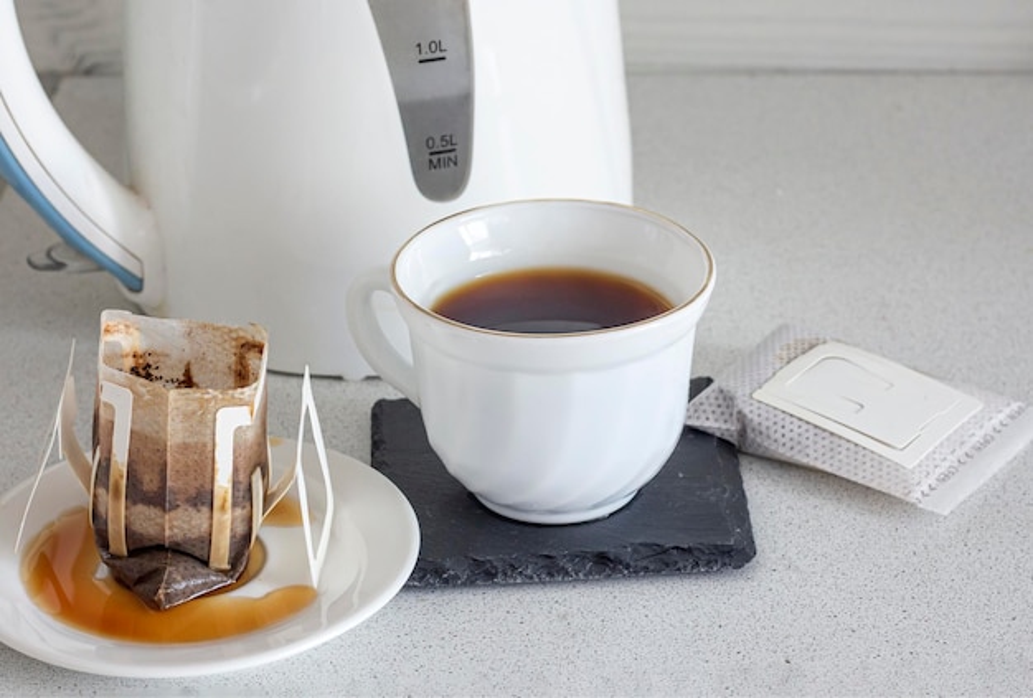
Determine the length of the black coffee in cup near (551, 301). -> 6.8 cm, roughly.
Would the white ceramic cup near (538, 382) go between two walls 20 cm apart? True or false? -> true
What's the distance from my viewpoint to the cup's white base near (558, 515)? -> The cup's white base near (558, 515) sits about 67.1 cm away.
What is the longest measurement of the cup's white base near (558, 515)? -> It's about 4.4 cm long.
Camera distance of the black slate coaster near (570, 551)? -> About 65.9 cm.
